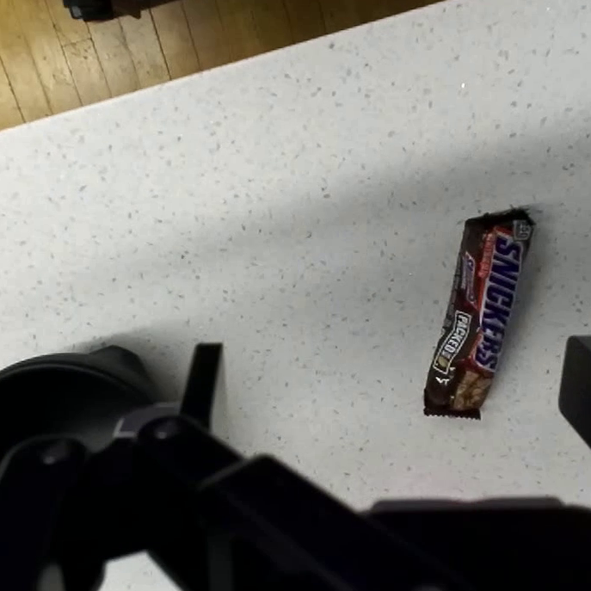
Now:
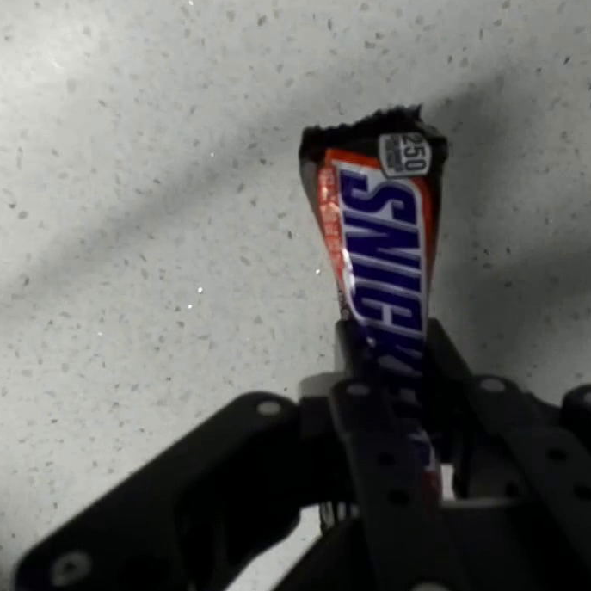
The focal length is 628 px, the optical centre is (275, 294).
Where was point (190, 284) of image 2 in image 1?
[406, 267]
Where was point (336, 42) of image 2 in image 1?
[547, 160]
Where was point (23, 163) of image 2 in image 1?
[341, 167]
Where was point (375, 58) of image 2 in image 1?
[565, 176]
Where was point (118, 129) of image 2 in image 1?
[405, 166]
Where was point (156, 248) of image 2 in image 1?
[396, 240]
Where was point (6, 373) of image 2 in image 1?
[269, 286]
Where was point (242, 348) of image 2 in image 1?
[419, 315]
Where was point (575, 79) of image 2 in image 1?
out of view
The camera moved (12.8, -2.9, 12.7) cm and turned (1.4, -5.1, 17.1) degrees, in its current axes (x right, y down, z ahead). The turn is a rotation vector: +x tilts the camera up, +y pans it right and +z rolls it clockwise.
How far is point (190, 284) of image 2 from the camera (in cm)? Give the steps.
In image 1: (406, 267)
Lens distortion: small
With the camera's turn undone = (406, 267) rotated by (-1.4, 5.1, -17.1) degrees = (453, 235)
Parallax in x = 453 - 190 = 263 px
Pixels from centre = 453 - 275 = 178 px
Depth = (focal length × move right - pixels from centre × move ahead) / parallax = (628 × 12.8 - 178 × 12.7) / 263 = (8038.4 - 2260.6) / 263 = 5777.8 / 263 = 22.0 cm
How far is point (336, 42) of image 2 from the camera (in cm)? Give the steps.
In image 1: (547, 160)
Lens distortion: small
With the camera's turn undone = (547, 160) rotated by (-1.4, 5.1, -17.1) degrees = (561, 86)
Parallax in x = 561 - 336 = 225 px
Pixels from centre = 561 - 275 = 286 px
Depth = (focal length × move right - pixels from centre × move ahead) / parallax = (628 × 12.8 - 286 × 12.7) / 225 = (8038.4 - 3632.2) / 225 = 4406.2 / 225 = 19.6 cm
